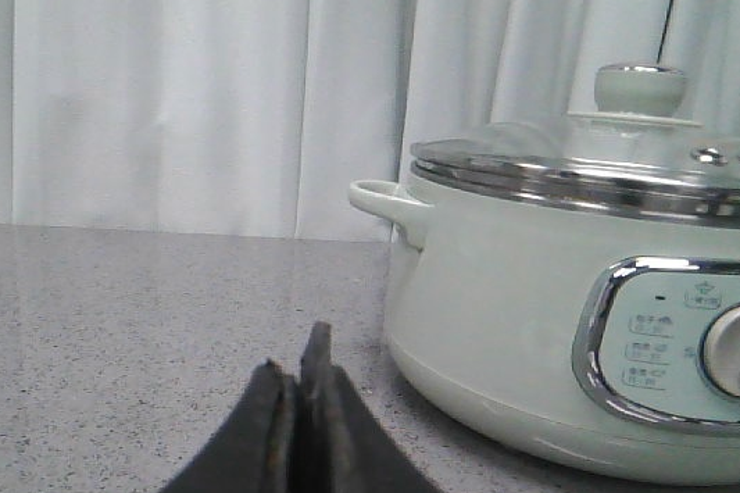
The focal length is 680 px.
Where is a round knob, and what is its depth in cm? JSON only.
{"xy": [639, 89], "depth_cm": 36.1}
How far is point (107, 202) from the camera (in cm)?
76.4
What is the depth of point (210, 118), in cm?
75.0
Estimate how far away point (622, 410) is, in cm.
29.0
